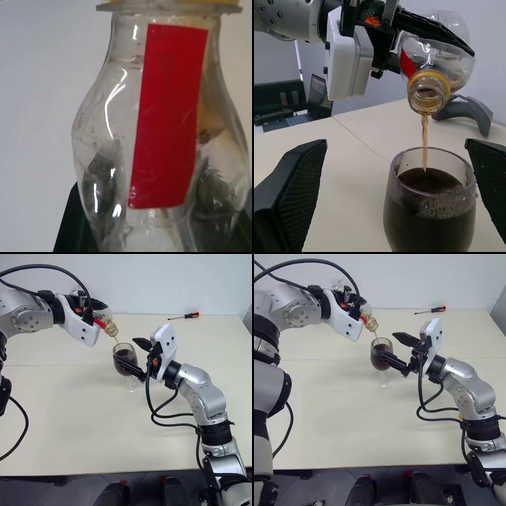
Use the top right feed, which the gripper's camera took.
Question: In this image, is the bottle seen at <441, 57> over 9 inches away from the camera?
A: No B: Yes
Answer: A

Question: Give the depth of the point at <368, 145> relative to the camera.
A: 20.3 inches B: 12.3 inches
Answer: A

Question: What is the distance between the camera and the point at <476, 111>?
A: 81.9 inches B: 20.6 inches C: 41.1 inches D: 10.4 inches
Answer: B

